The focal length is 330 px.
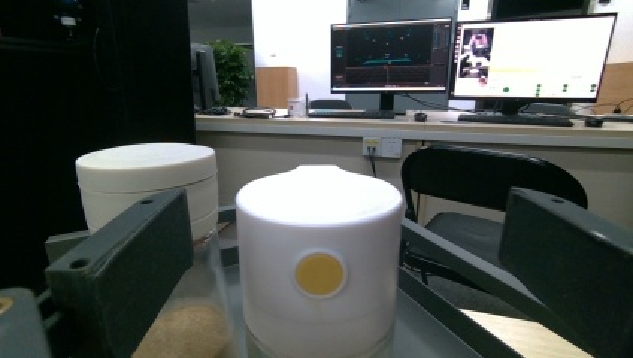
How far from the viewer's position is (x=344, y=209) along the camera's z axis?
113 mm

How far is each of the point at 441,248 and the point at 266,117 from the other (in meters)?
1.478

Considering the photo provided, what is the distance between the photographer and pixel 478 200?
88.5 cm

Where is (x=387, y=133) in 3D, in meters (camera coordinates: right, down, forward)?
(0.323, -0.205, 1.463)

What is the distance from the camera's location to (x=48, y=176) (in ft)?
4.073

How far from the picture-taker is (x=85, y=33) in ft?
4.324

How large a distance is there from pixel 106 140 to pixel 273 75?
242.3cm

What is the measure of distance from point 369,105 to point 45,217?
5.969 feet

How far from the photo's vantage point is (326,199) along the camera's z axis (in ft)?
0.402

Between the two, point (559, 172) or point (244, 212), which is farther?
point (559, 172)

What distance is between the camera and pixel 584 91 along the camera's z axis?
138.5cm

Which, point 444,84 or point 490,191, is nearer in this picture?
point 490,191

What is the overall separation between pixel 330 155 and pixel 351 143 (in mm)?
118

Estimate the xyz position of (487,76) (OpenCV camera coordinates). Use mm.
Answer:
(805, -480, 1515)

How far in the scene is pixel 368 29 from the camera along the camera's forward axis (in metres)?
1.683

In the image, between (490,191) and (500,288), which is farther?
(490,191)

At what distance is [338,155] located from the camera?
61.49 inches

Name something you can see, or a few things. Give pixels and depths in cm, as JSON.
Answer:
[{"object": "white lid", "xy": [148, 179], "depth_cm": 14.4}]
